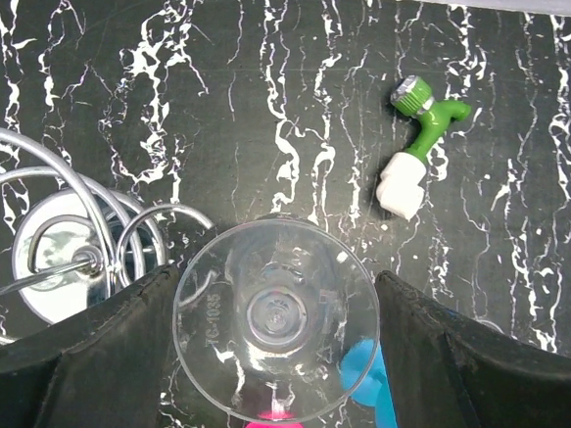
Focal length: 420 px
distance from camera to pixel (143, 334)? 4.3 in
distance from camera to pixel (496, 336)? 3.4 in
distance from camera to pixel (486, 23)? 19.4 in
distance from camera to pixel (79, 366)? 3.0 in
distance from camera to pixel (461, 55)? 19.1 in
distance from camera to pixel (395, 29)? 18.7 in
